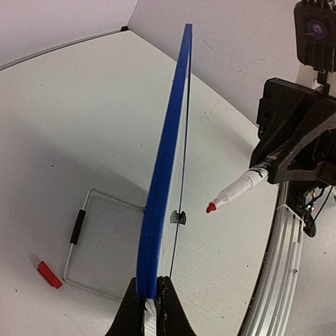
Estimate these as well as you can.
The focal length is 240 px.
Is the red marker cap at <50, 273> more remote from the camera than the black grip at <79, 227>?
No.
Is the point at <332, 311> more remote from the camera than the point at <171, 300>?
Yes.
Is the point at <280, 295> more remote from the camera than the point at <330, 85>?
Yes.
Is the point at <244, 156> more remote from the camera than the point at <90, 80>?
Yes.
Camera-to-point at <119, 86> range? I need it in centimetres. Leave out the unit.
55
